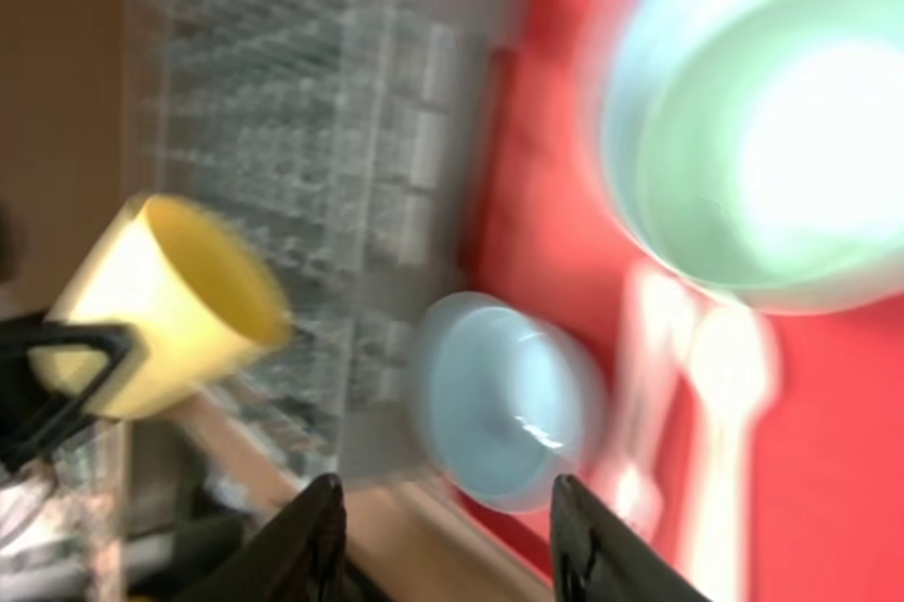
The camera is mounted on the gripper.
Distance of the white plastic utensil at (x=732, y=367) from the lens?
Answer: 251 mm.
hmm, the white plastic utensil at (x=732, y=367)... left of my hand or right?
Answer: Right.
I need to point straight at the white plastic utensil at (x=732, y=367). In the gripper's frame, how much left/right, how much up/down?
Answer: Right by 131 mm, down by 61 mm.
